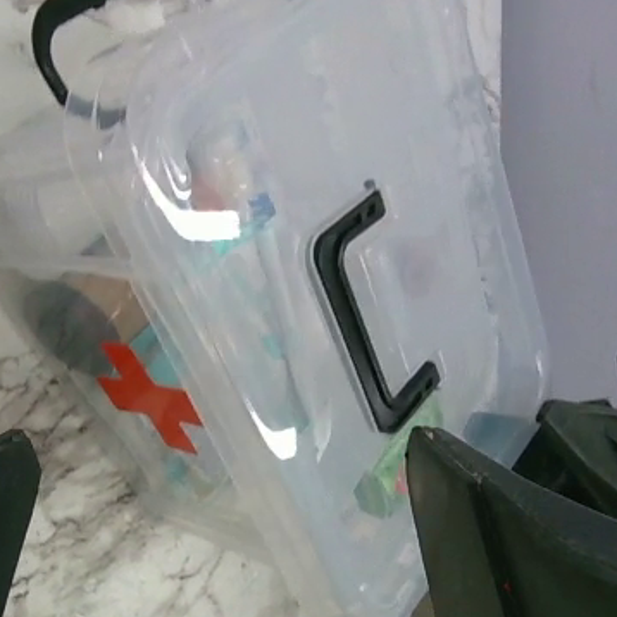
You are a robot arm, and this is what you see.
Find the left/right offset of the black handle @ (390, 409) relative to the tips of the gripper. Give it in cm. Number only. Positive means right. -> 6.2
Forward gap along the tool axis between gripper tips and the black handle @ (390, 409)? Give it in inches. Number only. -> 2.9
